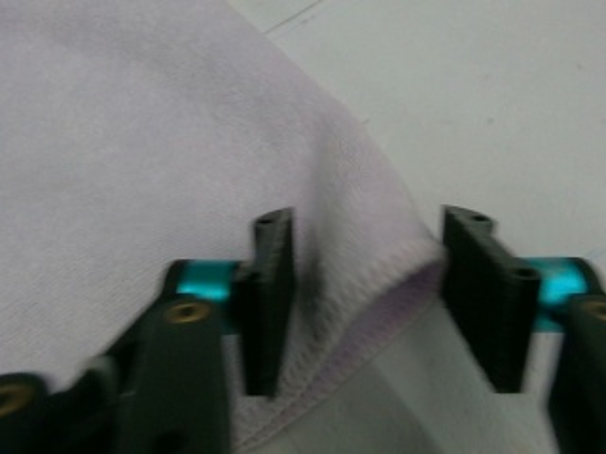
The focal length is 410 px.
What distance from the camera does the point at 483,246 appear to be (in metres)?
0.075

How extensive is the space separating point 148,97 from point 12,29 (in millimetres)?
83

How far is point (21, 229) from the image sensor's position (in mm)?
114

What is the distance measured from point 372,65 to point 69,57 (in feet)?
0.362

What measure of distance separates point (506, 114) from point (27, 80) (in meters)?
0.166

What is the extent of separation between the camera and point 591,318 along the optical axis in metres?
0.062

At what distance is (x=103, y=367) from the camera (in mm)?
63

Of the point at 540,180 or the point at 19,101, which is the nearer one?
the point at 540,180

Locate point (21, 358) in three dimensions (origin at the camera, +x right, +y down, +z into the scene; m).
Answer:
(-0.064, 0.030, 0.097)

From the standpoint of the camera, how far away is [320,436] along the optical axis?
0.095 metres

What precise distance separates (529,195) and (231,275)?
8.7cm

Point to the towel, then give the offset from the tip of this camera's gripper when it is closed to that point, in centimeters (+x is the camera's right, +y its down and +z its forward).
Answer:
[84,122], offset (-8.5, -4.0, 2.4)

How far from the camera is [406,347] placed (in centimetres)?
9.2

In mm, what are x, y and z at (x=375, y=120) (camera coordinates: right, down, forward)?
(23, -33, 127)

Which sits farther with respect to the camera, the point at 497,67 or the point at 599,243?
the point at 497,67

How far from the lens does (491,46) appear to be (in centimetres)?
13.7

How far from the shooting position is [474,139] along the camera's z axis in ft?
0.397

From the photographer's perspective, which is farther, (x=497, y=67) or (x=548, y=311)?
(x=497, y=67)
